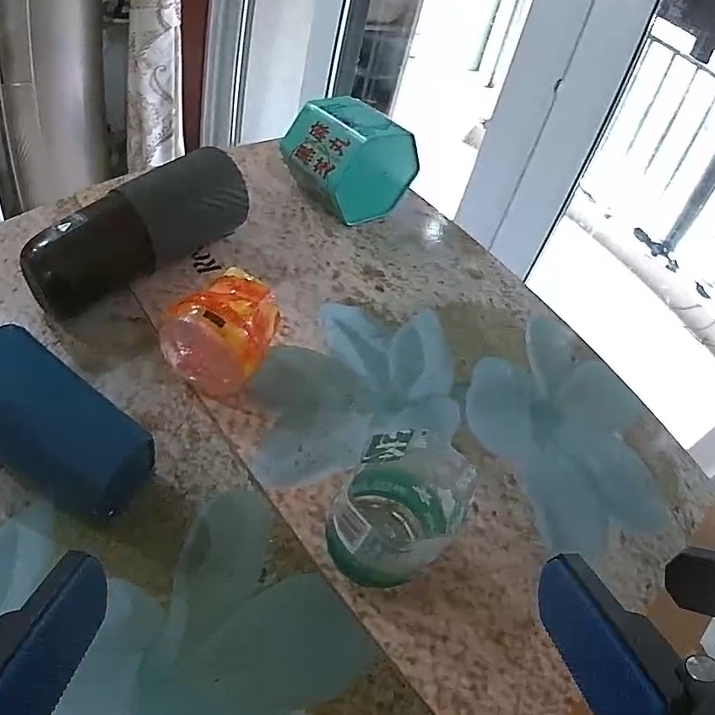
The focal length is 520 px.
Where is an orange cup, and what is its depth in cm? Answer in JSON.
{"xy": [219, 335], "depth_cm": 29.4}
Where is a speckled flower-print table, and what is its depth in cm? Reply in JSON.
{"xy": [426, 658], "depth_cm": 26.6}
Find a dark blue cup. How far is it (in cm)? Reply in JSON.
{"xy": [48, 424], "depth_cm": 24.1}
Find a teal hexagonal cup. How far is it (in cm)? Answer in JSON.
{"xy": [352, 158], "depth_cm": 40.9}
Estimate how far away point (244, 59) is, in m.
1.402
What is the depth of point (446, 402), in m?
0.375
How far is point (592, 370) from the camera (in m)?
0.427
